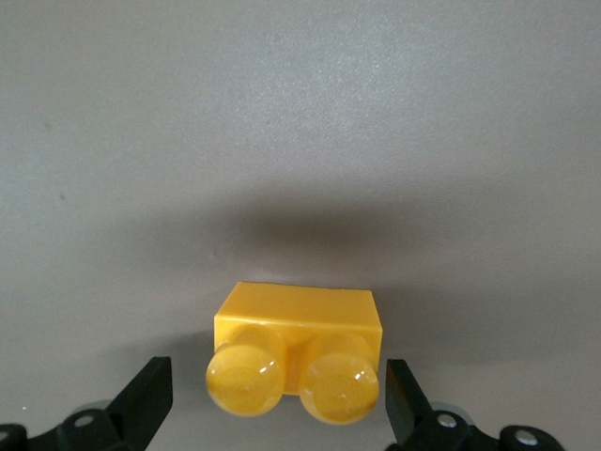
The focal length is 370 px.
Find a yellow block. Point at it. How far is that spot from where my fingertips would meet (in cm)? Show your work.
Where the fingertips would meet: pixel (280, 367), depth ≈ 16.4 cm
Yellow block: pixel (305, 342), depth ≈ 12.9 cm
Forward = object depth − fingertip depth = 12.9 − 16.4 = -3.5 cm
Right of the fingertips ≈ 1.1 cm
Down from the fingertips ≈ -2.2 cm
Straight-line distance = √(forward² + right² + down²) = √((-3.5)² + 1.1² + (-2.2)²) = 4.3 cm
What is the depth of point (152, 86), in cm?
15.3
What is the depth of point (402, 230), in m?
0.159
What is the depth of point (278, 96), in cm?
15.1
